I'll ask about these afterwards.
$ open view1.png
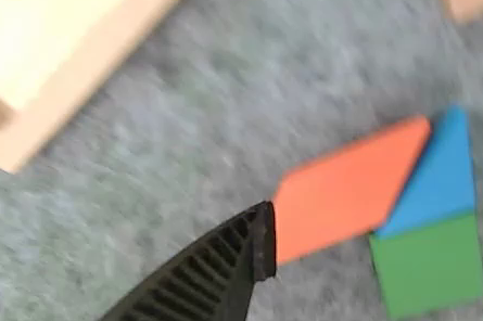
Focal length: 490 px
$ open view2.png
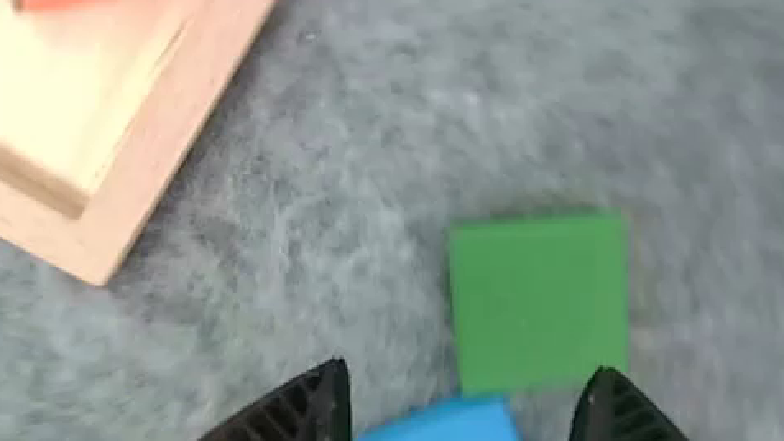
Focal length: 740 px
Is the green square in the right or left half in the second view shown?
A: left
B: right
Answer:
B: right
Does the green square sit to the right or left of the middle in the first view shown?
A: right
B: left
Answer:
A: right
